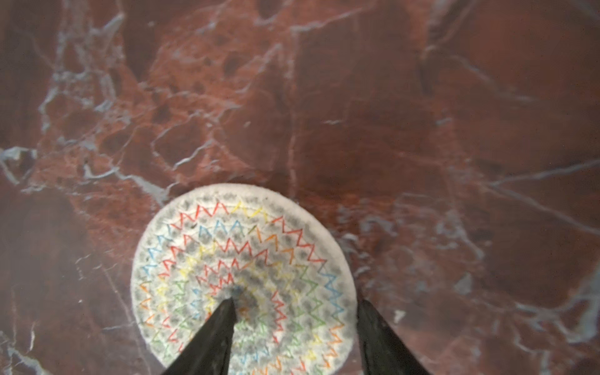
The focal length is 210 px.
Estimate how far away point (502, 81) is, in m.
0.075
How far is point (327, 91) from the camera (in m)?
0.083
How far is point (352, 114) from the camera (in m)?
0.083
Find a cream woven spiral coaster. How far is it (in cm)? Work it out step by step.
Position in the image: (232, 241)
Edges: (131, 279), (352, 279)
Apparent size = 352 − 131 = 221 px
Physical size ≈ 10.2 cm
Distance from the camera = focal length × physical size / apparent size = 210 × 10.2 / 221 = 9.7 cm
